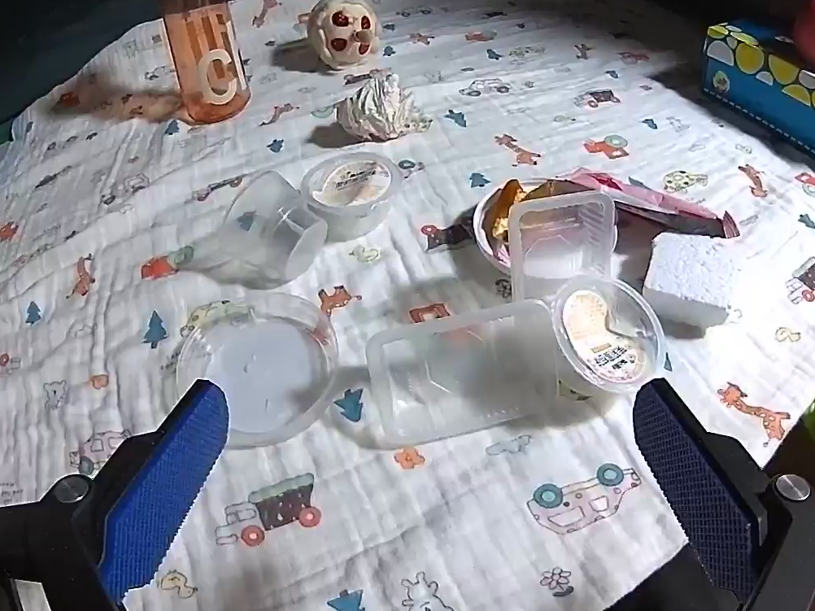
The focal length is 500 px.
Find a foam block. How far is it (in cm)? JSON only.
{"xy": [690, 288], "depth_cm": 26.4}
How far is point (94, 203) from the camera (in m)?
0.400
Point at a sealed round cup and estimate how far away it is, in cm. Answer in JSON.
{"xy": [605, 336], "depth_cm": 25.2}
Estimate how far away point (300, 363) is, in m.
0.274
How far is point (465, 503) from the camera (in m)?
0.211
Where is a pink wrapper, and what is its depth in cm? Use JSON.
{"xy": [655, 202], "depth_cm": 30.2}
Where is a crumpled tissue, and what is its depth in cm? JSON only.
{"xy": [378, 109], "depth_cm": 40.5}
